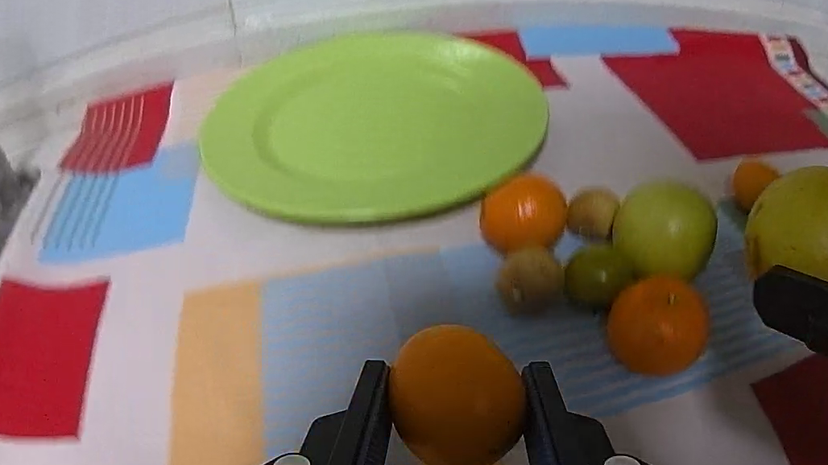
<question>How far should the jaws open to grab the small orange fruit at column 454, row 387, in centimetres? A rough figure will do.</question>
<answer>The small orange fruit at column 454, row 387: about 3cm.</answer>
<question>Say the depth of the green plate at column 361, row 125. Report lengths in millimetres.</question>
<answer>About 302mm from the camera.</answer>
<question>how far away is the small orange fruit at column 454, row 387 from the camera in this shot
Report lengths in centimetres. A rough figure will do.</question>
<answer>Maybe 10cm.</answer>
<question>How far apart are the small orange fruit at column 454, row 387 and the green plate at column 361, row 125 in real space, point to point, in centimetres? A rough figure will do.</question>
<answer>approx 24cm</answer>
